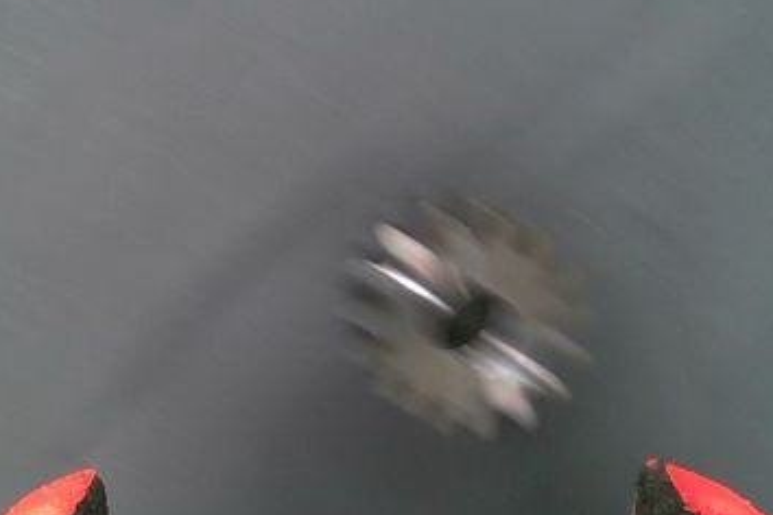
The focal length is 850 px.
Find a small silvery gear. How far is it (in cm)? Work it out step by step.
Location: (464, 310)
Opposite edges: (353, 262), (562, 366)
Size in pixels = √((562 − 353)² + (366 − 262)²) = 233 px
Actual size ≈ 5.2 cm
Depth = focal length × actual size ÷ size in pixels = 850 × 5.2 ÷ 233 = 19.0 cm
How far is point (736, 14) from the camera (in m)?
0.171
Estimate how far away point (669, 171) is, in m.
0.177
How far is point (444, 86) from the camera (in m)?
0.170
